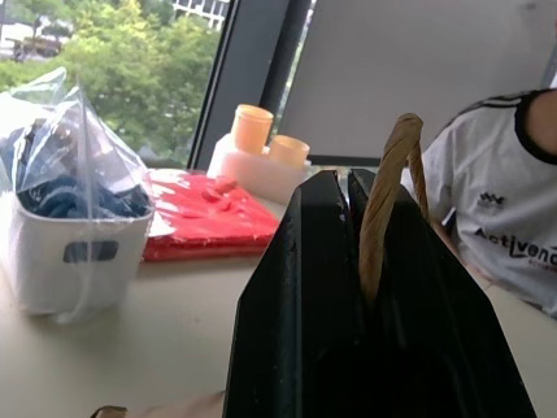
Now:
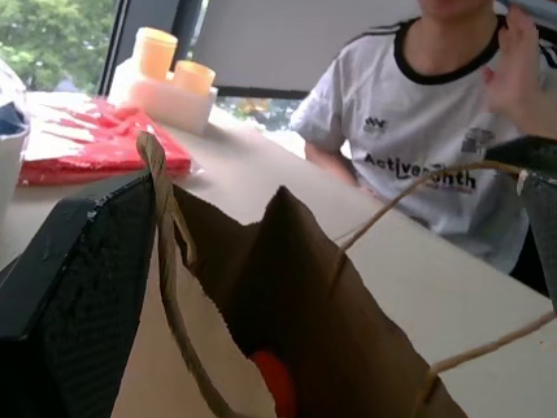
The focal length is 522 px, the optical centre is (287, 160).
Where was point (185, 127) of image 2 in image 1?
[278, 199]
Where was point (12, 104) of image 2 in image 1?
[139, 187]
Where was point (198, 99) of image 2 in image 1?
[292, 171]
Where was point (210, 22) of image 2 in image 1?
[296, 96]
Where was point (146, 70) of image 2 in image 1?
[242, 145]
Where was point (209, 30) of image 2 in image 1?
[295, 103]
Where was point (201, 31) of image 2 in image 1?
[287, 104]
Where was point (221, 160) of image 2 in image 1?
hidden
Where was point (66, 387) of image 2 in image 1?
on the gripper
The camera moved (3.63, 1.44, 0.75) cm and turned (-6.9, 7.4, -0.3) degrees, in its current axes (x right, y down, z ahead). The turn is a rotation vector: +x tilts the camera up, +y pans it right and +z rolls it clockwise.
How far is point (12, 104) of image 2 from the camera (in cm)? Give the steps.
Same point in image 1: (139, 187)
Lens distortion: small
Corrected for the turn = (139, 187) rotated by (6.9, -7.4, 0.3) degrees = (63, 123)
Disparity in x = 63 - 12 = 51 px
Pixels from centre = 63 - 287 = -224 px
Depth = (focal length · move right - pixels from centre · move ahead) / disparity = (522 · 3.63 - (-224) · 0.75) / 51 = (1894.86 - (-168)) / 51 = 2062.86 / 51 = 40.4 cm
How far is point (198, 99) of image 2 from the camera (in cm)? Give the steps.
Same point in image 1: (292, 171)
Lens distortion: small
Corrected for the turn = (292, 171) rotated by (6.9, -7.4, 0.3) degrees = (224, 108)
Disparity in x = 224 - 198 = 26 px
Pixels from centre = 224 - 287 = -63 px
Depth = (focal length · move right - pixels from centre · move ahead) / disparity = (522 · 3.63 - (-63) · 0.75) / 26 = (1894.86 - (-47.25)) / 26 = 1942.11 / 26 = 74.7 cm
